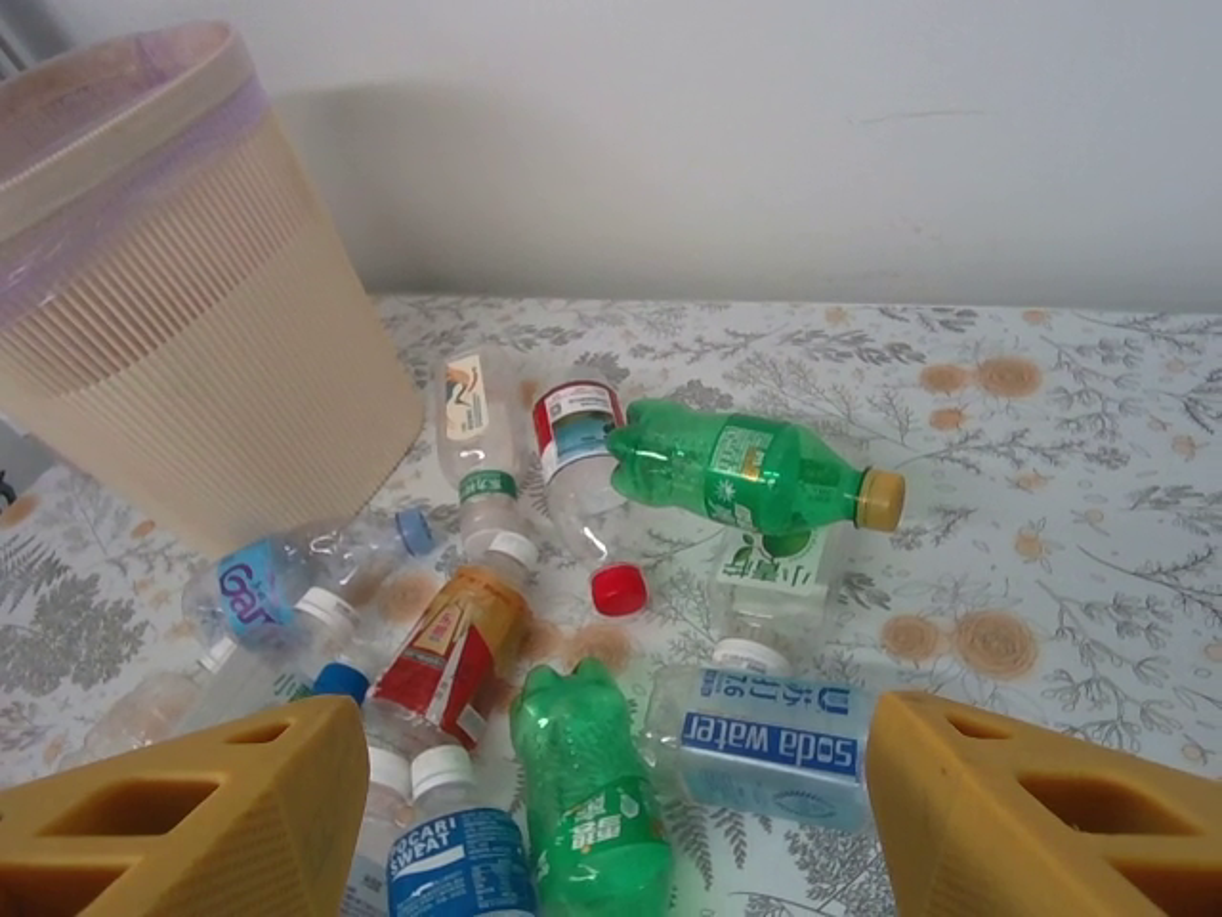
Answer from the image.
0.03 m of clearance, enough for the green bottle at column 749, row 472?
Answer: No
Find the distance between the white label at column 464, row 373 and the camera. Answer in a sentence.
Answer: The white label at column 464, row 373 is at a depth of 0.552 m.
How much does the green bottle at column 749, row 472 measure along its longest side? Answer in a sentence.
Answer: Based on the photo, the length of the green bottle at column 749, row 472 is estimated at 0.160 m.
Estimate depth: the green bottle at column 749, row 472. Answer in a sentence.
Answer: The estimated depth of the green bottle at column 749, row 472 from the camera is 0.382 m.
